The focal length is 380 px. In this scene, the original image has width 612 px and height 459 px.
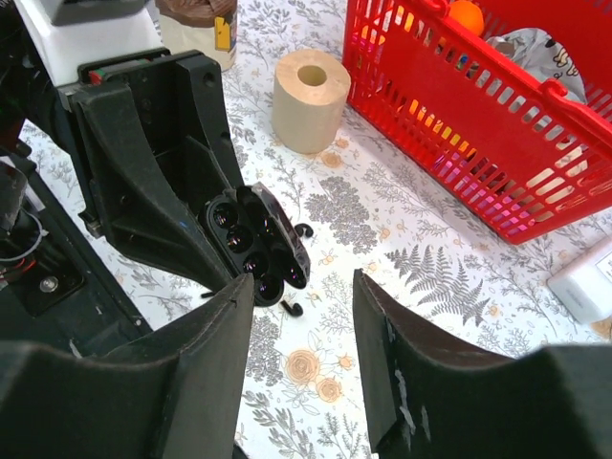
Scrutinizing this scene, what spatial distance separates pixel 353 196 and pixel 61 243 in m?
0.399

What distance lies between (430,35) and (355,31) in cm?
12.1

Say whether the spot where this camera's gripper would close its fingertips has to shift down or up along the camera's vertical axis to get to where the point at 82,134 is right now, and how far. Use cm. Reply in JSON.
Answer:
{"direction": "up", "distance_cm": 6.4}

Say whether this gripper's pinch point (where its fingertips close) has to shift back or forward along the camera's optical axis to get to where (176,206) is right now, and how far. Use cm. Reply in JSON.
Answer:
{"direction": "forward", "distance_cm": 3.9}

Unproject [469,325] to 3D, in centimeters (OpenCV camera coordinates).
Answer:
(21.9, 12.4, 50.3)

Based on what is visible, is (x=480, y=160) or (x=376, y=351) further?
(x=480, y=160)

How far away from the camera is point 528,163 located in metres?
0.442

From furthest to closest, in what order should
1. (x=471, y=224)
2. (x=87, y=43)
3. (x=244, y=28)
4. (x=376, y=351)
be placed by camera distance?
(x=244, y=28)
(x=471, y=224)
(x=87, y=43)
(x=376, y=351)

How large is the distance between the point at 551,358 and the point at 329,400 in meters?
0.446

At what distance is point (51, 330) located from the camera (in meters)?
0.433

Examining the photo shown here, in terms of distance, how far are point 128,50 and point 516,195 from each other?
485 millimetres

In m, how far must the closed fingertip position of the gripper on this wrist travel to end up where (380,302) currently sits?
0.047

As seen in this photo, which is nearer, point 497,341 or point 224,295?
point 224,295

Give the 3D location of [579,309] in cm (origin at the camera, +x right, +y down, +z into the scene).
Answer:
(37.8, 10.4, 51.3)

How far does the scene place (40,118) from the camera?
0.708ft

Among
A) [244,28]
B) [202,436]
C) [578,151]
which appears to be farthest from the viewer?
[244,28]

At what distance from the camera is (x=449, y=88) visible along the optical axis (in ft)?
1.504

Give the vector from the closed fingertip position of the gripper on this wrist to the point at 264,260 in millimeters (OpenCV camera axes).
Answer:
(-22, -4, 62)

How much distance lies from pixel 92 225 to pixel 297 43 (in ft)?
1.982

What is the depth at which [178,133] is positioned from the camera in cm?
21.4

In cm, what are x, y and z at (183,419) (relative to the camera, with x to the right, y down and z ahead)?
(-2.2, 3.3, 6.7)

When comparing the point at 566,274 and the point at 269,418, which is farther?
the point at 566,274

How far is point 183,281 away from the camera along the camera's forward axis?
1.566 ft

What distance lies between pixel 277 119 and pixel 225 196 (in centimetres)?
38.4

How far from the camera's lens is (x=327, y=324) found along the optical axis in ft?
1.571

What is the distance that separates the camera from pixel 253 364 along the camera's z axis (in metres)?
0.447

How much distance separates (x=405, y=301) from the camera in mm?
506
